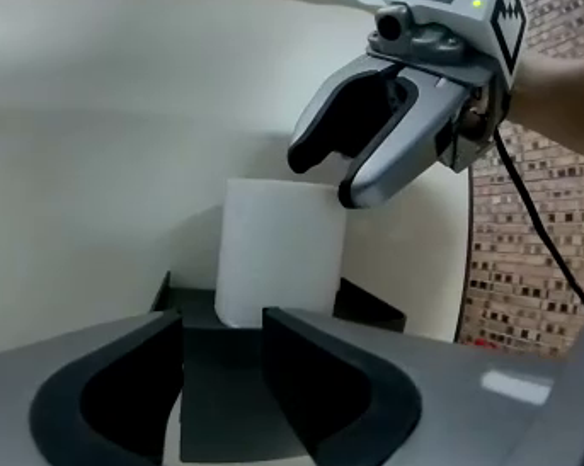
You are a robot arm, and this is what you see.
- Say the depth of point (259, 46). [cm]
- Approximately 24.1 cm
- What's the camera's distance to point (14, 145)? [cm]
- Approximately 15.4 cm
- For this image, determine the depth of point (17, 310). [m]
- Approximately 0.168 m
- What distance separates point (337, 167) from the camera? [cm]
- Approximately 27.7 cm
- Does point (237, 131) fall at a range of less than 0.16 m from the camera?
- No
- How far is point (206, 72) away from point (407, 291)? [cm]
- Approximately 34.5 cm
